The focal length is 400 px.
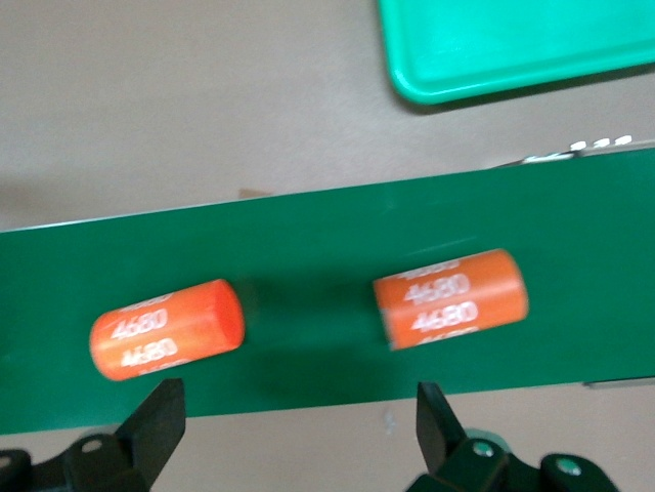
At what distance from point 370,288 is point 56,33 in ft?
1.087

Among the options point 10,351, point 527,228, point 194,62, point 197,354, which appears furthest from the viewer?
point 194,62

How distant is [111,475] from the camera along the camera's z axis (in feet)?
0.304

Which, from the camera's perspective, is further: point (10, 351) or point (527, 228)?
point (10, 351)

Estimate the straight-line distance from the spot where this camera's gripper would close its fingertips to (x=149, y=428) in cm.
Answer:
6.2

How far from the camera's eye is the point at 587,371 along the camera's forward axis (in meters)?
0.263

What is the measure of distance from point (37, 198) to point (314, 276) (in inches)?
10.44

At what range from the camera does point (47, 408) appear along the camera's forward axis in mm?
284

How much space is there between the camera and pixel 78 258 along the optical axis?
0.887 feet

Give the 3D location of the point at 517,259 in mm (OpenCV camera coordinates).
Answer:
(123, 8, 258)

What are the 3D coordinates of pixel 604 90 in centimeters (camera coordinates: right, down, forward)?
(21.6, -12.3, 30.8)

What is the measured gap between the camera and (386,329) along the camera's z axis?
26.6 cm

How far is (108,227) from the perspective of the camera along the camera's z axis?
0.267 meters

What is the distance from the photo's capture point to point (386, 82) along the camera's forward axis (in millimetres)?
316

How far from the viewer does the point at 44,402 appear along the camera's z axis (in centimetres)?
28.3

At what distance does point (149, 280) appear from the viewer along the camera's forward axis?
0.887 feet

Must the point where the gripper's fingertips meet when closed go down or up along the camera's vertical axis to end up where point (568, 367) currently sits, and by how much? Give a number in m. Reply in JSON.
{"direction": "down", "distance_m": 0.021}

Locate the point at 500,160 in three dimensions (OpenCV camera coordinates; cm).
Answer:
(13.8, -7.0, 31.9)

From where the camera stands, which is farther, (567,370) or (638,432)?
(638,432)

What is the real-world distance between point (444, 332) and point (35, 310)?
10.92 inches

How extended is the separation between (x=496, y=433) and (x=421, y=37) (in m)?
0.340

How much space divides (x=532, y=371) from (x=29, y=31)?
470 millimetres

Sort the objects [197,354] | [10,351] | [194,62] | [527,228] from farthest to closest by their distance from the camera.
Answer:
[194,62]
[10,351]
[527,228]
[197,354]

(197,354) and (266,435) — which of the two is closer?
(197,354)

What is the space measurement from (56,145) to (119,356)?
0.721 ft

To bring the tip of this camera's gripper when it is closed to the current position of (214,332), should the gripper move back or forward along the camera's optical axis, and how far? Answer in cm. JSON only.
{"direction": "forward", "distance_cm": 5.5}

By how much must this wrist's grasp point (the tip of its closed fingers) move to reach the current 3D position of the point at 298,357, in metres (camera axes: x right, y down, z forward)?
(-0.011, 0.015, 0.107)
